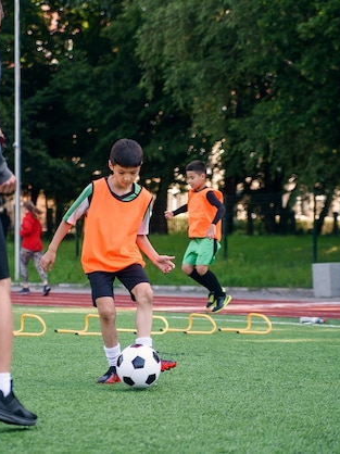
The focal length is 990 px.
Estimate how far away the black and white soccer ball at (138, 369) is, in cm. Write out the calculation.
Edge pixels: (116, 367), (161, 367)
Actual size ≈ 29.9 cm
Size in pixels = 161 - 116 = 45 px
Depth = focal length * actual size / size in pixels = 990 * 29.9 / 45 = 657.8 cm
